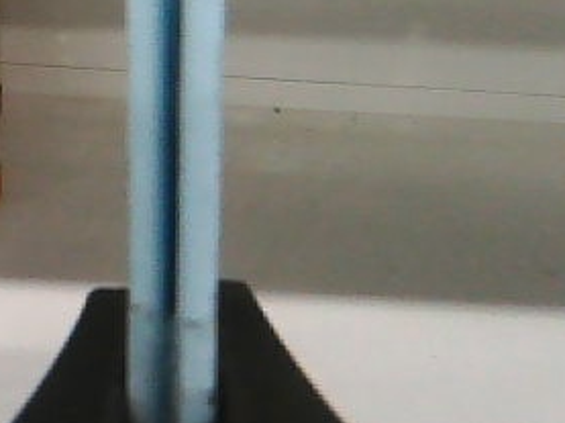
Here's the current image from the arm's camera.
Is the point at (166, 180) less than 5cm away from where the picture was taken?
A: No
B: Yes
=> A
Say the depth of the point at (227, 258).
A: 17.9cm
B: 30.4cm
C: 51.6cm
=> C
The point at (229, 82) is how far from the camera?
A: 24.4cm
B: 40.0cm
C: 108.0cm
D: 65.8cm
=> D
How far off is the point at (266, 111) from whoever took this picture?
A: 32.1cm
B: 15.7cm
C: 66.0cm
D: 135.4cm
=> C
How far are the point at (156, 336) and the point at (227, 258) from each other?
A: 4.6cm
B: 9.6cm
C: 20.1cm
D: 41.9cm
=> D
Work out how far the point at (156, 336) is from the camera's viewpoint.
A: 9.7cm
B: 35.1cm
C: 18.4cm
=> A
